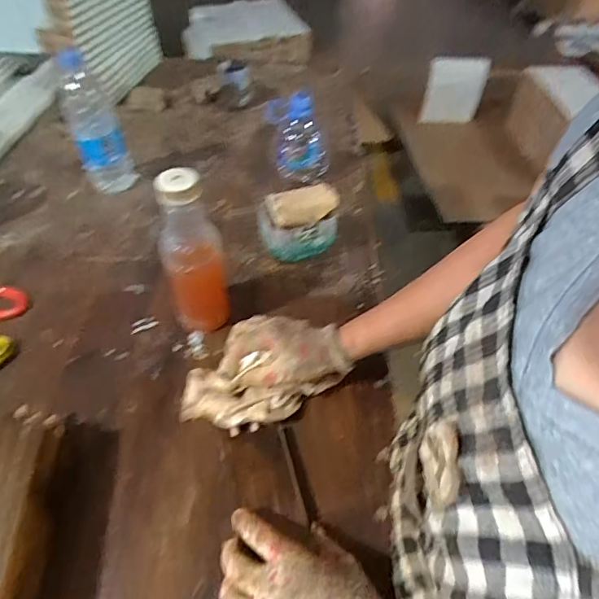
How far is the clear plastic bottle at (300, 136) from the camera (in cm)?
77.2
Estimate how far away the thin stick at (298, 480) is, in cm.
46.5
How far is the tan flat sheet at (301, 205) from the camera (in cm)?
63.7
